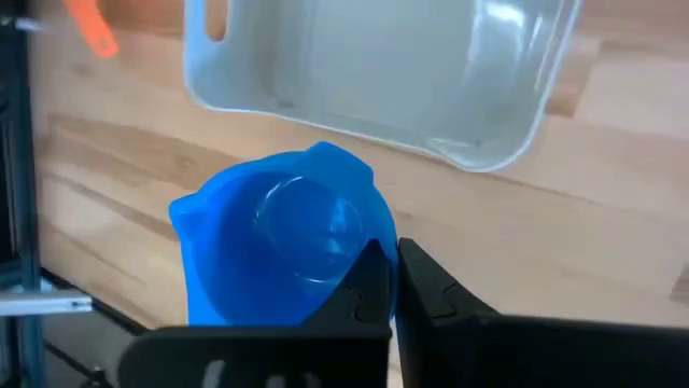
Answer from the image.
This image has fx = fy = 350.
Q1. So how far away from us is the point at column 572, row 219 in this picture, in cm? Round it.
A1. Around 21 cm.

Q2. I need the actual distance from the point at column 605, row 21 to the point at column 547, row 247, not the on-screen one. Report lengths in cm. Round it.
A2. Around 13 cm.

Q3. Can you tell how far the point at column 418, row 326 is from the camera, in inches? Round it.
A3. Around 3 in.

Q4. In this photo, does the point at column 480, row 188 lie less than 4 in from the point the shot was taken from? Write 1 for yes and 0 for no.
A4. 0

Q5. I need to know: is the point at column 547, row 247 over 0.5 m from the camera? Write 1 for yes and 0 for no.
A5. 0

